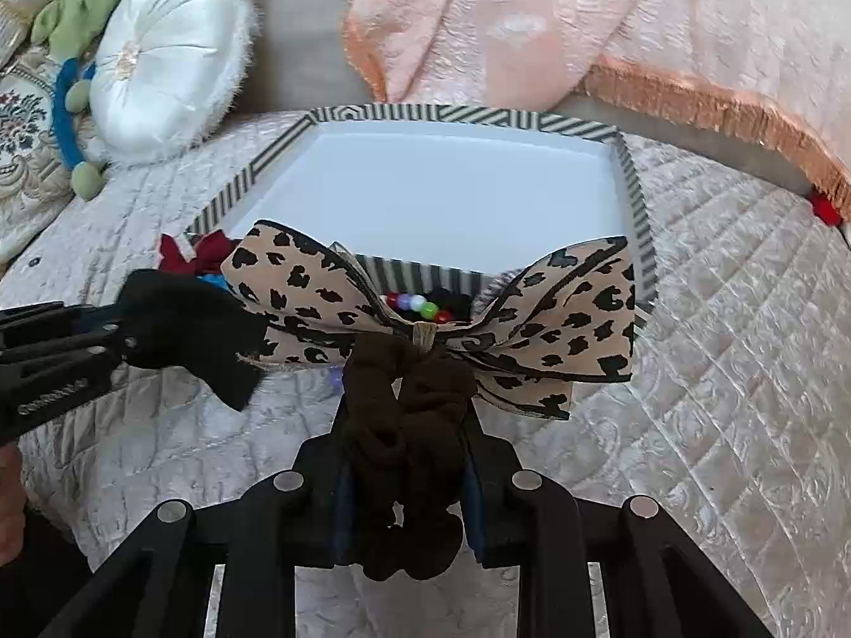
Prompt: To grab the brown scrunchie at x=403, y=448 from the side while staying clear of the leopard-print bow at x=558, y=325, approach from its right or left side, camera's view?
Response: left

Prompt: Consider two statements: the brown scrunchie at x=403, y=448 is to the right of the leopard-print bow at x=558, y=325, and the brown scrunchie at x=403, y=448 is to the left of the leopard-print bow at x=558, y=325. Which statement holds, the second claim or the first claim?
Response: the second claim

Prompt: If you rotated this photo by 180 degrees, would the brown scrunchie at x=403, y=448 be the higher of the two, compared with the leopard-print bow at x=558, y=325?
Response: yes

